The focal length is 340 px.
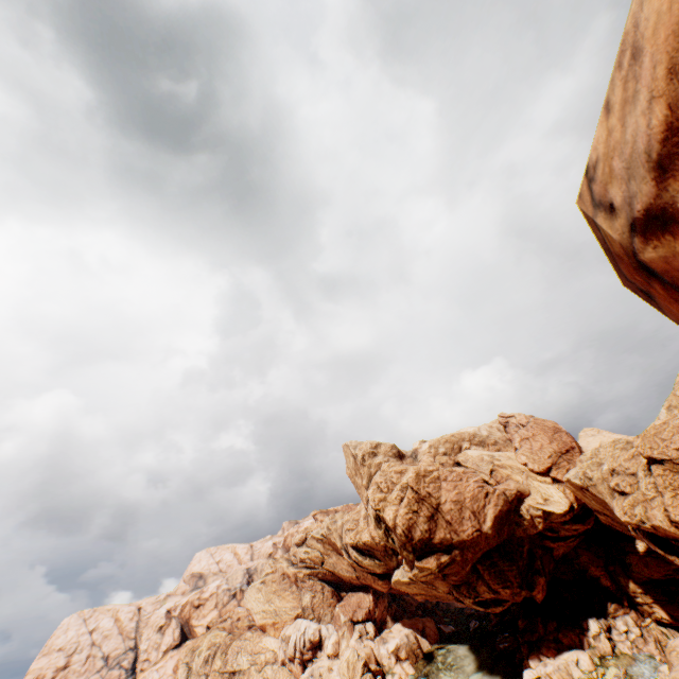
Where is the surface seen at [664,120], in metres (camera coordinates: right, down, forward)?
(1.95, -1.31, 2.04)

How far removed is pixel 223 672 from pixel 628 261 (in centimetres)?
10973

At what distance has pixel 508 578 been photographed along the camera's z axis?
55.7m

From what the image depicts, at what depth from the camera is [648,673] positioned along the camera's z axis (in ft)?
159

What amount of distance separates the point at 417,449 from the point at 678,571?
43962 mm

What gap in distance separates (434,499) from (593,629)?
1274 inches

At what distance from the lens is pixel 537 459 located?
61.3 m

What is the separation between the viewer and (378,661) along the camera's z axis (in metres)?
68.4

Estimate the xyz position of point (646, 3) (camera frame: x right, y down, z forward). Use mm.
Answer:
(1880, -2055, 2078)

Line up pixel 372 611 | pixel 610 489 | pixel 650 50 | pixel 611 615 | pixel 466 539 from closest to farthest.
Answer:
pixel 650 50 → pixel 610 489 → pixel 466 539 → pixel 611 615 → pixel 372 611

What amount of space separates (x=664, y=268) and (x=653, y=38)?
4.62 ft

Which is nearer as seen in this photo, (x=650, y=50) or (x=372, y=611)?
(x=650, y=50)

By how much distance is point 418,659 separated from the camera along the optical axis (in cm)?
6869

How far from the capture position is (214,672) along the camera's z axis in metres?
76.4

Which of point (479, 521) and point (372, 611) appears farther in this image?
point (372, 611)

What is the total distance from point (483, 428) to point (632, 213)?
8227 centimetres

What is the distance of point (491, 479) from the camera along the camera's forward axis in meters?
59.3

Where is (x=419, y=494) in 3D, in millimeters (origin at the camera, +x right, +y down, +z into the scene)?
(13227, 25666, 56062)

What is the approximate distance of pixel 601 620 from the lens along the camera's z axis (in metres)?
55.7

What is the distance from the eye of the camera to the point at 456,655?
67.2 m

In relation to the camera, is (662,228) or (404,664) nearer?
(662,228)

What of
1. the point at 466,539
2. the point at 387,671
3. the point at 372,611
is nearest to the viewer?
the point at 466,539

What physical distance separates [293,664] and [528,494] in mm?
66056
